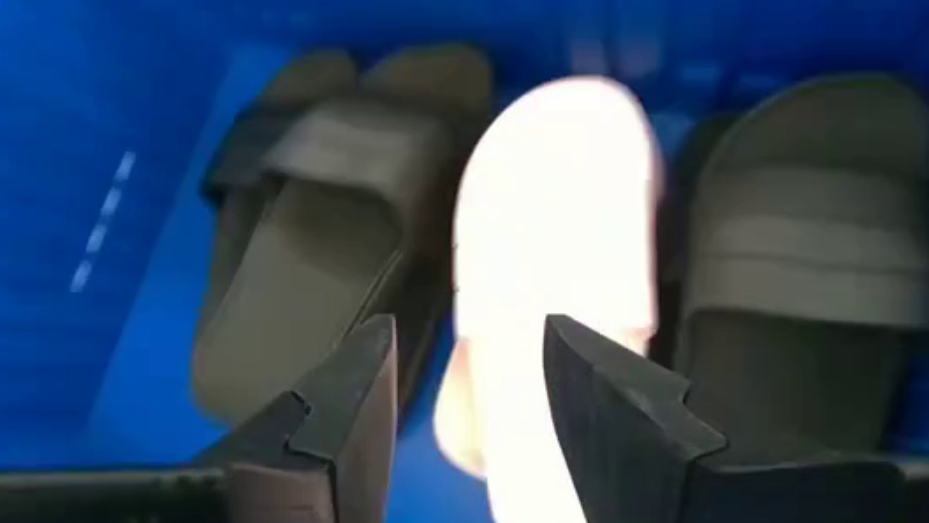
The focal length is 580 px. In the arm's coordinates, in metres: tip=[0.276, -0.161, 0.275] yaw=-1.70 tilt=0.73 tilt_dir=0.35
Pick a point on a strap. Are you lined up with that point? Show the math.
Strap: pixel (815, 250)
Going straight down, the gripper lands at: (593, 375)
Offset right in the picture ≈ 0.091 m
Offset up in the picture ≈ 0.046 m
Picture right, in the arm's axes = (cos(yaw), sin(yaw)) = (cos(-1.70), sin(-1.70)) = (-0.129, -0.992)
Picture up, in the arm's axes = (-sin(yaw), cos(yaw)) = (0.992, -0.129)
Move = offset right × picture right + offset up × picture up = 0.091 × (-0.129, -0.992) + 0.046 × (0.992, -0.129) = (0.034, -0.096) m
Target = tip + move = (0.276, -0.161) + (0.034, -0.096) = (0.310, -0.257) m
Length of the move = √(0.034² + (-0.096)²) = 0.102 m
Lined up (within 0.02 m)? 0.102 ≥ 0.02, so no
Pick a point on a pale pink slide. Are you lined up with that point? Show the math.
Pale pink slide: pixel (562, 180)
Going straight down, the gripper lands at: (593, 375)
Offset right in the picture ≈ -0.008 m
Offset up in the picture ≈ 0.093 m
Picture right, in the arm's axes = (cos(yaw), sin(yaw)) = (cos(-1.70), sin(-1.70)) = (-0.129, -0.992)
Picture up, in the arm's axes = (-sin(yaw), cos(yaw)) = (0.992, -0.129)
Move = offset right × picture right + offset up × picture up = -0.008 × (-0.129, -0.992) + 0.093 × (0.992, -0.129) = (0.093, -0.004) m
Target = tip + move = (0.276, -0.161) + (0.093, -0.004) = (0.369, -0.165) m
Length of the move = √(0.093² + (-0.004)²) = 0.093 m
Lined up (within 0.02 m)? 0.093 ≥ 0.02, so no
